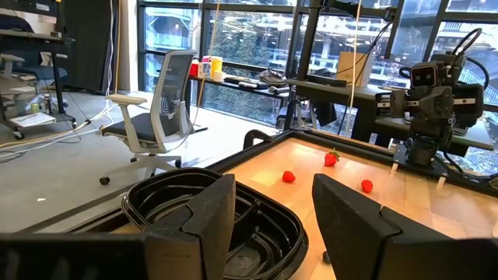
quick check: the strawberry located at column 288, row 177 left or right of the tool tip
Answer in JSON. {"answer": "right"}
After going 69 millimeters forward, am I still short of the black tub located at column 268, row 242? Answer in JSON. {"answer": true}
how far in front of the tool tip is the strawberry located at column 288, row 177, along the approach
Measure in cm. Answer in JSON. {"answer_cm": 36.9}
